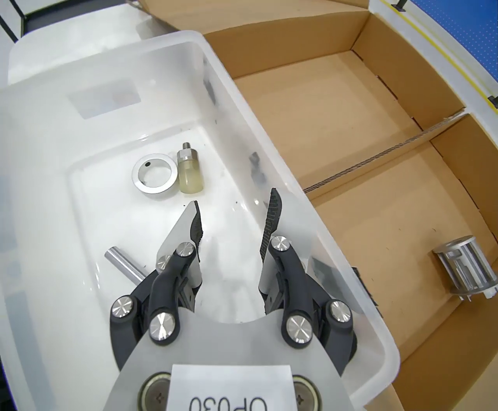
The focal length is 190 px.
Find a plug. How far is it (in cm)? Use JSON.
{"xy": [190, 173], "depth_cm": 20.2}
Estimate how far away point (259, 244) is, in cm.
20.4
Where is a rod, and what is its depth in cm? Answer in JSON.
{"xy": [124, 264], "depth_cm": 17.9}
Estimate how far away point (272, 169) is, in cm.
13.8
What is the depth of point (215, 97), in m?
0.18
